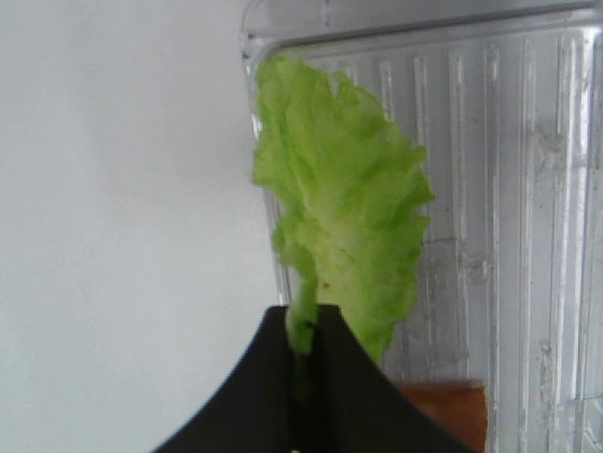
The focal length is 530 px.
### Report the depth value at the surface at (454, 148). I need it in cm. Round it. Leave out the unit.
18

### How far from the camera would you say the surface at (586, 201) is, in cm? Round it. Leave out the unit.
19

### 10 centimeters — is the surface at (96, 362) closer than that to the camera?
no

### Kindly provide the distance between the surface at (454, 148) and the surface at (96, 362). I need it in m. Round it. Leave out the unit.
0.16

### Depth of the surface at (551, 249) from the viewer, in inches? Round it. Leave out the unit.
8

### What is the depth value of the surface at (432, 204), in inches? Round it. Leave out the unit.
7

